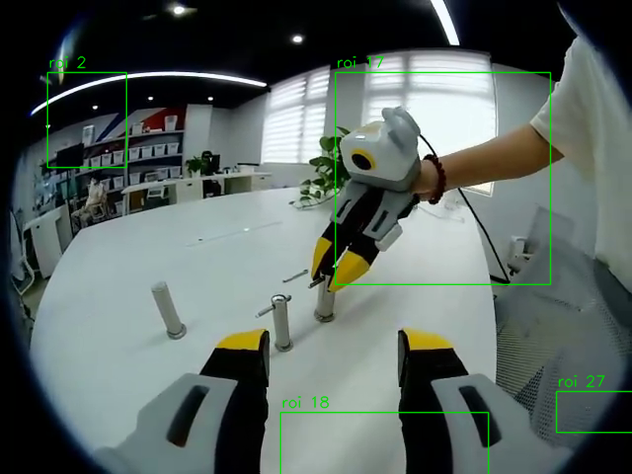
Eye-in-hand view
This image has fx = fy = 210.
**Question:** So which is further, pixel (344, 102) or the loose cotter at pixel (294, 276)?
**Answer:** pixel (344, 102)

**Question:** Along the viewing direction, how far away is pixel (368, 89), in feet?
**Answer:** 7.8

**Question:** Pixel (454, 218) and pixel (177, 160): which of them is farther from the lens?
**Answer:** pixel (177, 160)

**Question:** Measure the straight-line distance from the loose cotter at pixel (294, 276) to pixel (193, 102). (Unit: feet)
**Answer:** 19.3

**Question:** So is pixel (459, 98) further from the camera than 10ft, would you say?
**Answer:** no

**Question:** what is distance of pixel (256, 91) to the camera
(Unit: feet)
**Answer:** 12.6

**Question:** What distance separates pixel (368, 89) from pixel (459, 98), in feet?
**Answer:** 4.2

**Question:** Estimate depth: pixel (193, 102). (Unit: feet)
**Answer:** 11.7

